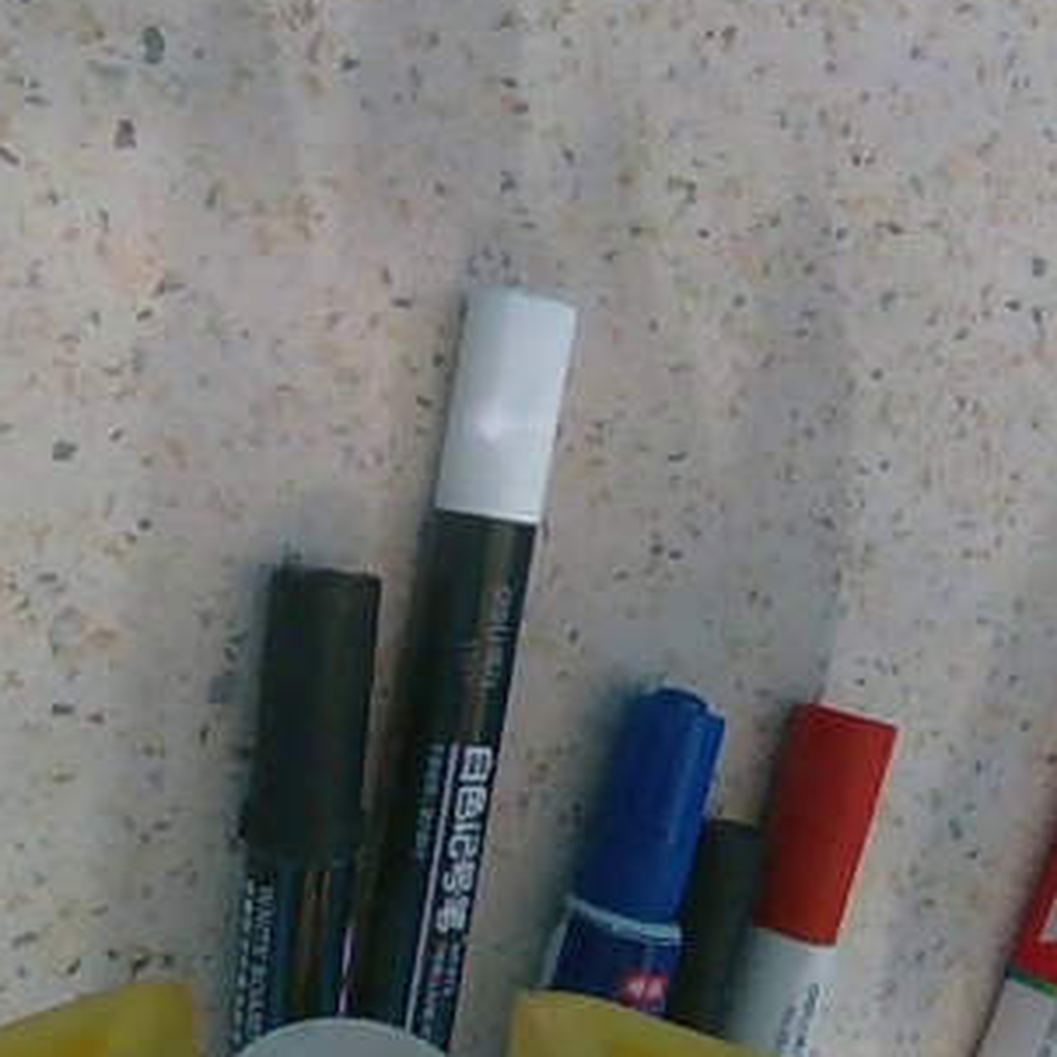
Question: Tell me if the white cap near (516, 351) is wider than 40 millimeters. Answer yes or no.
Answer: No

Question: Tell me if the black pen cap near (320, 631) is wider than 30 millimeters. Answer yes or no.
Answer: No

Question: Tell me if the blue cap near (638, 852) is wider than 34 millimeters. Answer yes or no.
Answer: No

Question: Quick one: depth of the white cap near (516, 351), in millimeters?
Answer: Approximately 184 millimeters

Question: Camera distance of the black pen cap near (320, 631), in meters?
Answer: Approximately 0.178 meters

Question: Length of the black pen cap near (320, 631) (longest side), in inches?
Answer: Approximately 1.5 inches

